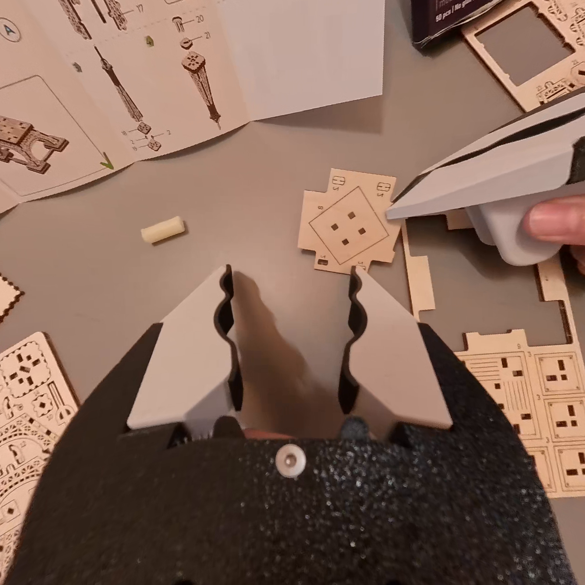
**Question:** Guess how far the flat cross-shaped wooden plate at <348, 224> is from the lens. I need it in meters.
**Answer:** 0.138 meters.

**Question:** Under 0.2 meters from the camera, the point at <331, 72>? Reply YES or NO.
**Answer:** YES.

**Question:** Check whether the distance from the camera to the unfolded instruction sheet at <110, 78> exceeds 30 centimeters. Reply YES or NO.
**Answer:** NO.

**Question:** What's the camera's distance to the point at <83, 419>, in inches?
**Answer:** 2.4 inches.

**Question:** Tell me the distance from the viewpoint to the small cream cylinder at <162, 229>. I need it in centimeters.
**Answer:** 15.7 centimeters.

